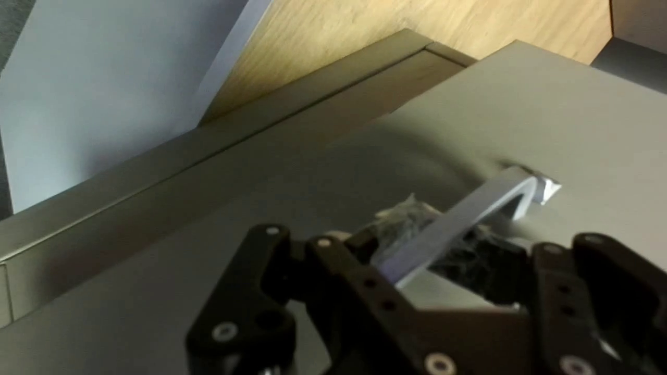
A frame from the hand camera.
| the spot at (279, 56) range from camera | 320 millimeters. |
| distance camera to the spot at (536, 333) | 85 millimeters. |
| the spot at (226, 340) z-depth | 81 millimeters. |
